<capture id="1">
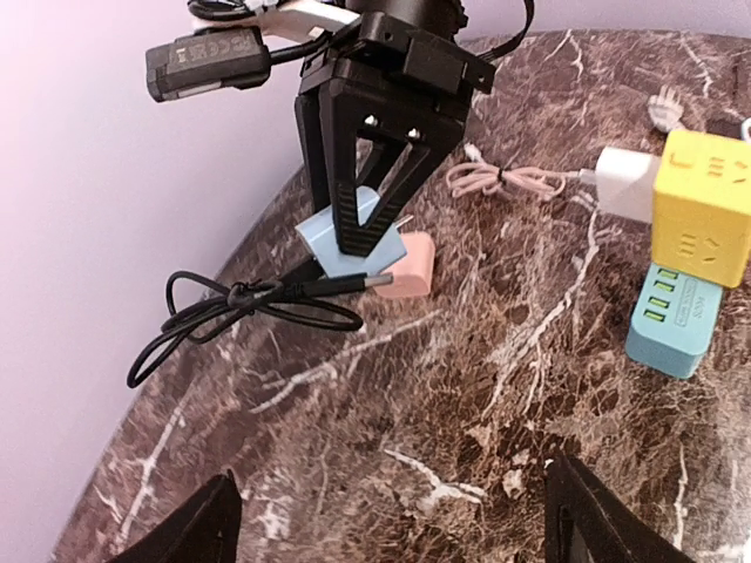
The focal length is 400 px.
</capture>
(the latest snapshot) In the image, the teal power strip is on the right.
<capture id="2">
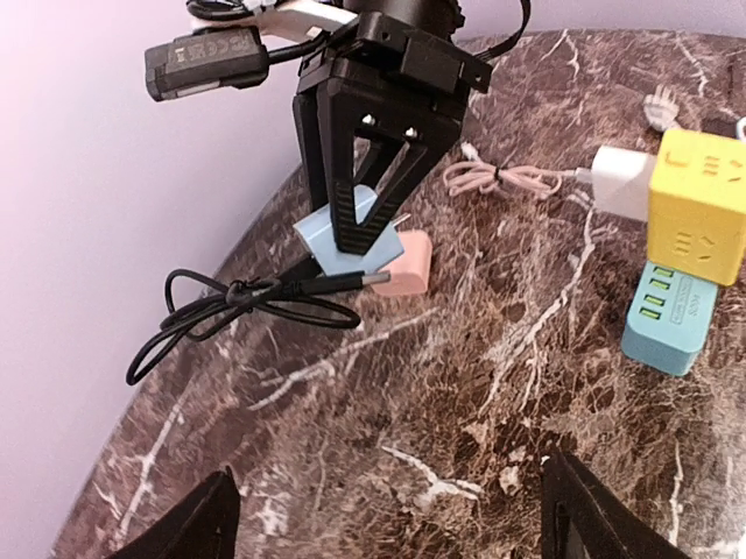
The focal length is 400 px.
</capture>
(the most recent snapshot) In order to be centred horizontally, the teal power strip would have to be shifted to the left.
